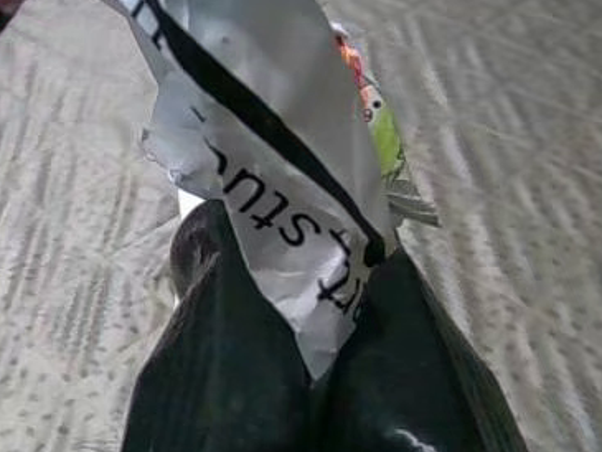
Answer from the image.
Question: Quick one: depth of the spot at (561, 149)?
A. 39.9 cm
B. 13.7 cm
C. 23.4 cm
D. 68.2 cm
Answer: D

Question: How far away does the spot at (469, 169) sit from the point where this was shot?
A. 108.9 cm
B. 65.8 cm
C. 39.8 cm
Answer: B

Question: Find the distance between the spot at (18, 185) and the camera.
A. 64.6 cm
B. 45.6 cm
C. 32.2 cm
Answer: A

Question: From the camera, how far is the spot at (75, 45)?
A. 133.1 cm
B. 53.0 cm
C. 210.9 cm
D. 84.0 cm
Answer: D

Question: Judging from the image, how far is the spot at (18, 185) from the spot at (75, 45)?
A. 54.6 cm
B. 27.5 cm
C. 108.4 cm
Answer: B

Question: Range to the spot at (122, 320)?
A. 347.9 cm
B. 98.8 cm
C. 185.4 cm
D. 52.7 cm
Answer: D

